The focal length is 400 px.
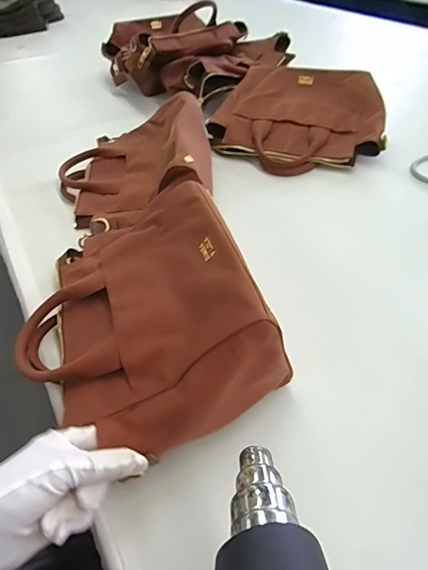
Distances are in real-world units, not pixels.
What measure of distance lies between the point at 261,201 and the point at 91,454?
42.4 centimetres

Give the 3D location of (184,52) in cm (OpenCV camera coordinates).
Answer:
(-6.1, -49.1, 83.2)

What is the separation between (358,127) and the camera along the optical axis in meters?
0.661

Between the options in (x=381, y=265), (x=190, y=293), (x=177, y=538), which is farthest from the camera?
(x=381, y=265)

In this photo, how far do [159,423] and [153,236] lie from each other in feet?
0.685

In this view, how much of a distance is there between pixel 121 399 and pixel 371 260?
1.250 ft

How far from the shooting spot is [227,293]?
0.333 meters

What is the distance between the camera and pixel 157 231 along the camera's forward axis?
0.438 meters

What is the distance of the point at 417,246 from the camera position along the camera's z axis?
1.723 ft

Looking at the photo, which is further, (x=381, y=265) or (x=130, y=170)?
(x=130, y=170)

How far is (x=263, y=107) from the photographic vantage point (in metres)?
0.700

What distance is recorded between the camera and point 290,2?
1.885 m

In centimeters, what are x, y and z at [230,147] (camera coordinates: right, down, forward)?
(2.9, -24.0, 68.8)

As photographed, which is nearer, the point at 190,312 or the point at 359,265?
the point at 190,312

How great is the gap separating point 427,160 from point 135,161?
479 millimetres

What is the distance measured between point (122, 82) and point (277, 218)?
2.013ft

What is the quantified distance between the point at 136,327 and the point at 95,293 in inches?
3.24

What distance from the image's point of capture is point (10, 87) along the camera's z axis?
1.207m

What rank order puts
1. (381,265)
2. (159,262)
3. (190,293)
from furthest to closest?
(381,265)
(159,262)
(190,293)

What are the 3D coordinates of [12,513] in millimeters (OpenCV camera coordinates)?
(-129, 146, 253)

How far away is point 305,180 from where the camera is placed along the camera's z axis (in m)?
0.630

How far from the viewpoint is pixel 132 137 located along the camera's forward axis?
26.96 inches

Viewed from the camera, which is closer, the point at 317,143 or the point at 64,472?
the point at 64,472
